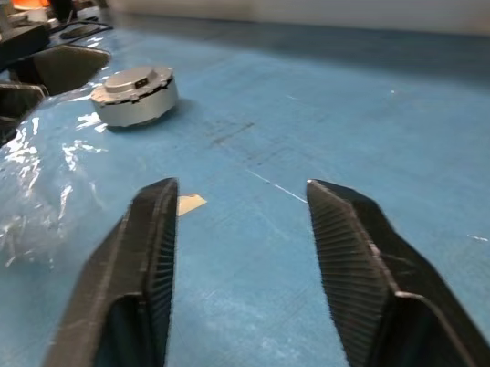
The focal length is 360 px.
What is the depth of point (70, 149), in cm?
35.7
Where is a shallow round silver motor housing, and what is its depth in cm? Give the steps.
Position in the image: (136, 96)
Edges: (95, 106), (175, 86)
Size in the image = √((175 - 95)² + (106 - 86)²) = 82 px
Actual size ≈ 8.7 cm
Distance from the camera = focal length × actual size / size in the image = 360 × 8.7 / 82 = 38.2 cm
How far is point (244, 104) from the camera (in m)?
0.37
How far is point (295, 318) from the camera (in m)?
0.17
